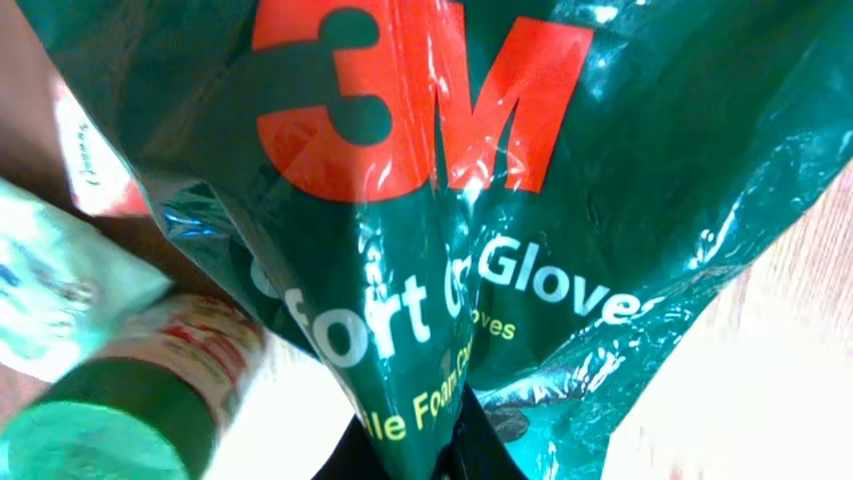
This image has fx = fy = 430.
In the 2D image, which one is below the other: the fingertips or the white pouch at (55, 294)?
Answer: The fingertips
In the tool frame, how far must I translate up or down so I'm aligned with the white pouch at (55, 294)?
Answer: 1.2 in down
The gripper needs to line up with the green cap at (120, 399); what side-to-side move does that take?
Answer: 4.2 in left
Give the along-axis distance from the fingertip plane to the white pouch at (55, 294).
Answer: About 3.6 in
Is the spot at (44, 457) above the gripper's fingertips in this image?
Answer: No
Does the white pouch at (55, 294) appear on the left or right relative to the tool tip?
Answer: Left
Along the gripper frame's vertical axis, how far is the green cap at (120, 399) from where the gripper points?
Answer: 1.7 in down
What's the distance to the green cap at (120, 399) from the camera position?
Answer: About 5.9 in
